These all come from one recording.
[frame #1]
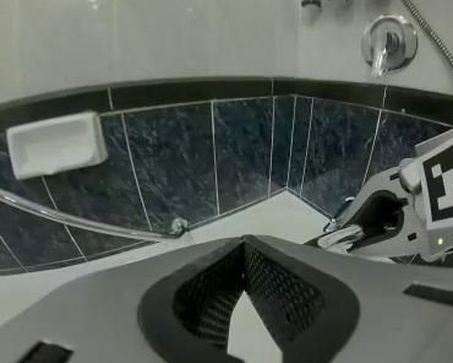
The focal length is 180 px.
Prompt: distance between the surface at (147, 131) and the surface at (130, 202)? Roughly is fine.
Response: Around 207 millimetres, point to point.

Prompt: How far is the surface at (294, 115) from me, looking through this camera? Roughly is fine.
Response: Looks like 640 millimetres.

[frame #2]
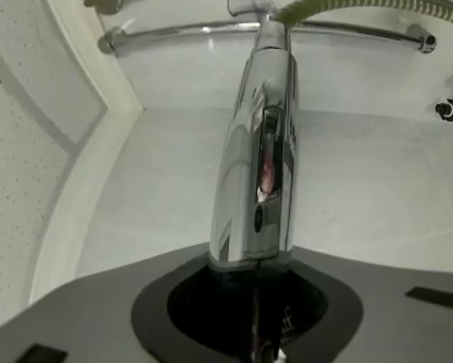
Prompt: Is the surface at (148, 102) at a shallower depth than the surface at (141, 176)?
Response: no

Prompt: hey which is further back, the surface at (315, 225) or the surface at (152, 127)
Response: The surface at (152, 127).

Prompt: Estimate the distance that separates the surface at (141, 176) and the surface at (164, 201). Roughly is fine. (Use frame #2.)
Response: About 87 millimetres.

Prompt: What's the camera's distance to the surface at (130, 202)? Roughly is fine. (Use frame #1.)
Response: It's roughly 499 millimetres from the lens.

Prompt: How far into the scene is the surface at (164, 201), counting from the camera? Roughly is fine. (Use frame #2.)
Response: Around 363 millimetres.

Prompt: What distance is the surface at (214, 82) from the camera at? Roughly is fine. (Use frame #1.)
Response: It's 443 millimetres away.

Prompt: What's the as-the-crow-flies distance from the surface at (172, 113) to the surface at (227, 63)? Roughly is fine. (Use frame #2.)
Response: Just about 208 millimetres.

